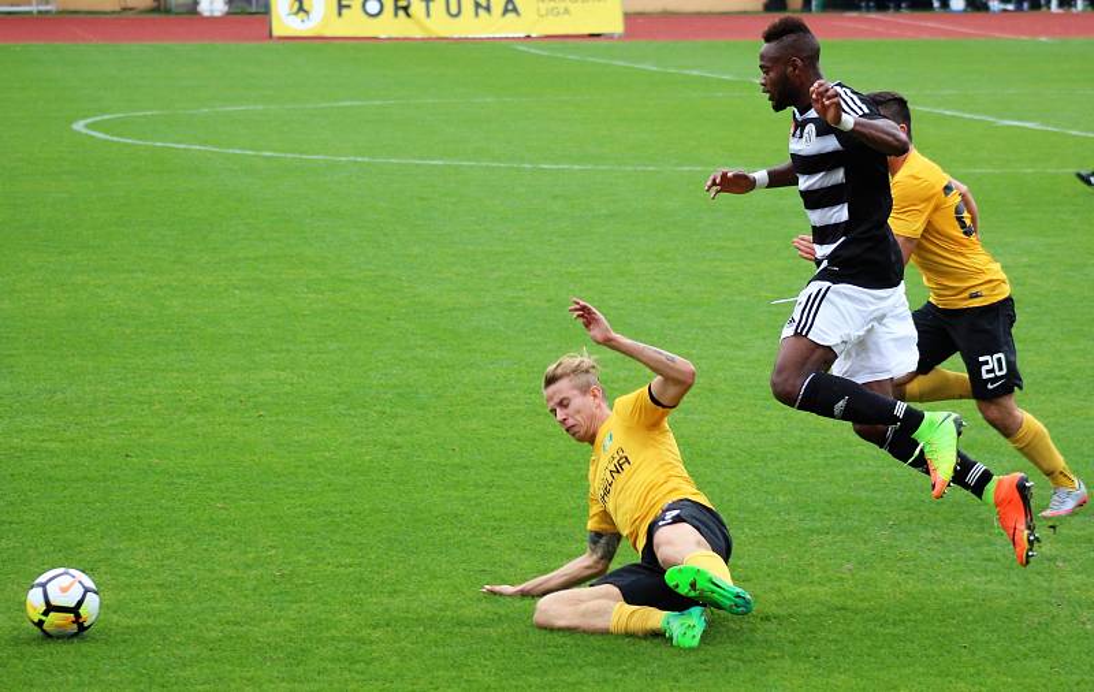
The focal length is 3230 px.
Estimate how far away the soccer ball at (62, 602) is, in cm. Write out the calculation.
Opposite edges: (24, 602), (101, 602)
Physical size ≈ 28.7 cm
Apparent size = 101 - 24 = 77 px
Distance from the camera = focal length · physical size / apparent size = 3230 · 28.7 / 77 = 1203.9 cm
